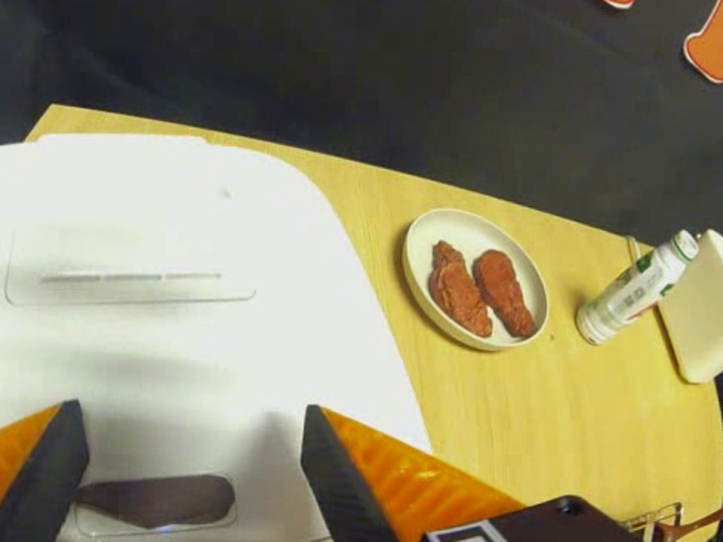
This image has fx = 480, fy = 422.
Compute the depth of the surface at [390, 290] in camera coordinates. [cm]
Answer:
48.4 centimeters
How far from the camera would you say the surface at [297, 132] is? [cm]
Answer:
67.1 centimeters
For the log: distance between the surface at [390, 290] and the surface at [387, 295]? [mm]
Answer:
8 millimeters
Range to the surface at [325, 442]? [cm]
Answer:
13.9 centimeters
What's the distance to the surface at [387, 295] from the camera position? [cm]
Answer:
47.9 centimeters
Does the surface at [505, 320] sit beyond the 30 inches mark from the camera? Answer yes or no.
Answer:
no
